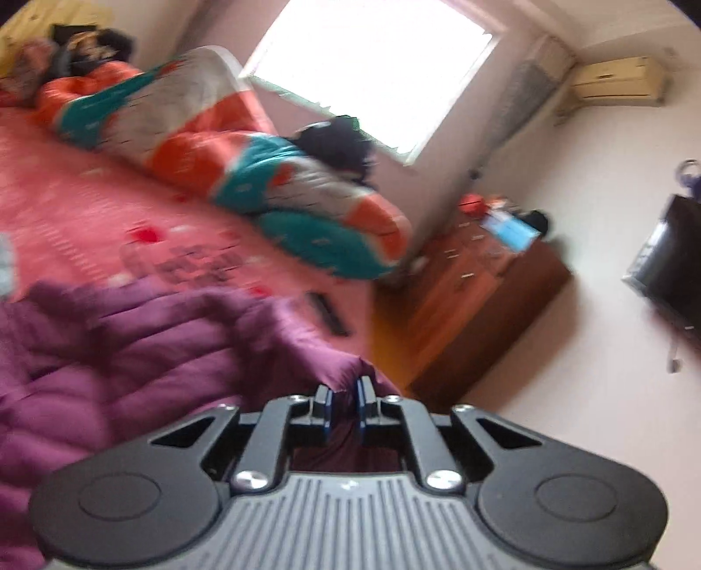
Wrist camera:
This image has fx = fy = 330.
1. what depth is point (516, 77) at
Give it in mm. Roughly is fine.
1511 mm.
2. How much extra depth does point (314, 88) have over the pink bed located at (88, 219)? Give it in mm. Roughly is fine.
1295 mm.
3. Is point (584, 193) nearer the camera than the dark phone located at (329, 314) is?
Nope.
